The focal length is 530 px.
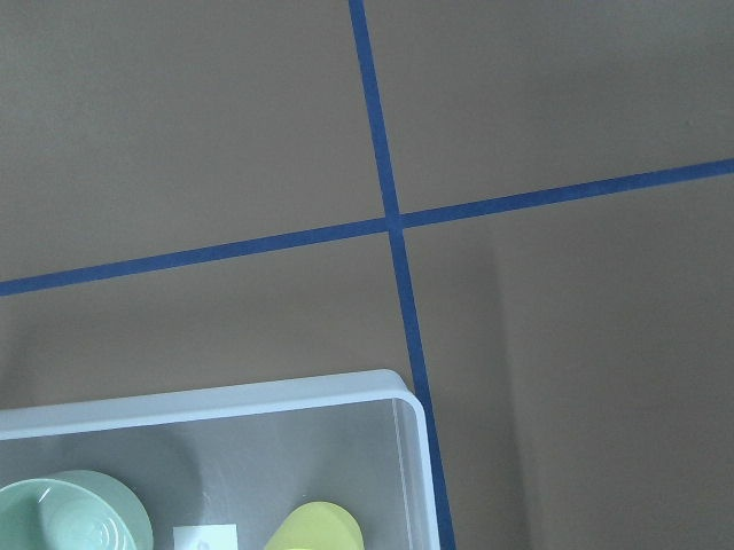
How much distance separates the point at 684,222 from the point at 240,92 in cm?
31.3

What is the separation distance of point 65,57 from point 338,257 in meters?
0.238

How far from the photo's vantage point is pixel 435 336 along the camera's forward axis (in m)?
0.365

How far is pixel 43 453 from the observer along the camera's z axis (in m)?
0.378

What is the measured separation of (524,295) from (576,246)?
4.7cm

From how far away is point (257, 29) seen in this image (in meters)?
0.367

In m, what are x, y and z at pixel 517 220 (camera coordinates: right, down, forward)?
(0.102, -0.039, 0.361)

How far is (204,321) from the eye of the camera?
37.3 cm

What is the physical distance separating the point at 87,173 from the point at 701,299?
0.429 meters

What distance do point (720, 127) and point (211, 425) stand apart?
0.400m

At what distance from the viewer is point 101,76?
0.373 meters

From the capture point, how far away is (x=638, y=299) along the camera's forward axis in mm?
358

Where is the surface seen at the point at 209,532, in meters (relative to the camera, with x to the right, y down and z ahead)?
(-0.111, 0.178, 0.374)

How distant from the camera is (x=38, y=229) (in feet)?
1.235

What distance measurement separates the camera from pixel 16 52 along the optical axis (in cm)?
37.5

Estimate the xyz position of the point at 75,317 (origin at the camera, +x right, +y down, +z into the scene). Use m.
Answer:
(-0.207, 0.028, 0.377)

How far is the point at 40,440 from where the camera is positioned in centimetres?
37.8

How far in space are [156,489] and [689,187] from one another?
42.0 cm
